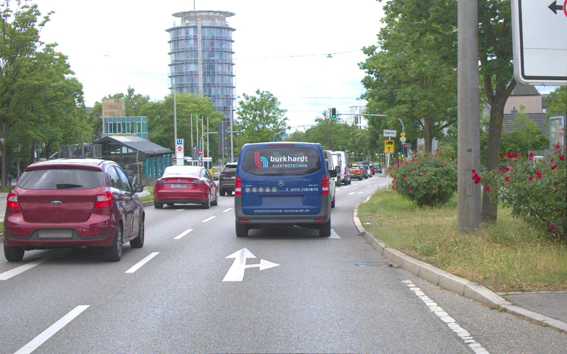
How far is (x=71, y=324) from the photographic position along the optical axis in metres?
9.33

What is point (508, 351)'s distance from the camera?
314 inches

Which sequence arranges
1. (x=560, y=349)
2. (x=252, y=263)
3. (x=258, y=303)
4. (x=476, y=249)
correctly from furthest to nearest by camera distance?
1. (x=252, y=263)
2. (x=476, y=249)
3. (x=258, y=303)
4. (x=560, y=349)

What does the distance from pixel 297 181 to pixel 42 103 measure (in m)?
55.4

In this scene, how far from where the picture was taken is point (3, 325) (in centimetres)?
918

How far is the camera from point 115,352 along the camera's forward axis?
8.02 m

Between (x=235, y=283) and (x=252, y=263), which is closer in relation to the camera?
(x=235, y=283)

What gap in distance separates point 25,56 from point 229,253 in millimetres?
59711

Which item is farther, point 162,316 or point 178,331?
point 162,316

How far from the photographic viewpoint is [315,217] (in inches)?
743

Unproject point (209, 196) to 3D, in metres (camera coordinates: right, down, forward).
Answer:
(-2.33, 0.72, 32.65)

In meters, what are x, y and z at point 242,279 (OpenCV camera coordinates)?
(-0.50, 1.33, 12.72)

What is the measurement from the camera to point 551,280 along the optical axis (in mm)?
10857

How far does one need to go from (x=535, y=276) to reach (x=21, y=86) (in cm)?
6243

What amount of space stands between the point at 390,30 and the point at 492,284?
2061 cm

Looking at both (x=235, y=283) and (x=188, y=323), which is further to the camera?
(x=235, y=283)

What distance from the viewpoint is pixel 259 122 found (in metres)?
79.3

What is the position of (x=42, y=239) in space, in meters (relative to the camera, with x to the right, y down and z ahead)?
(-3.31, 0.91, 14.05)

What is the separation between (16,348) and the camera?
8117mm

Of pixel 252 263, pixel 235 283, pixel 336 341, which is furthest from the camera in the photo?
pixel 252 263

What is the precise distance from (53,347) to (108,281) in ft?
14.3

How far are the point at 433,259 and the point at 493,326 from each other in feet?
15.1

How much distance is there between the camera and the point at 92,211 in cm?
1405
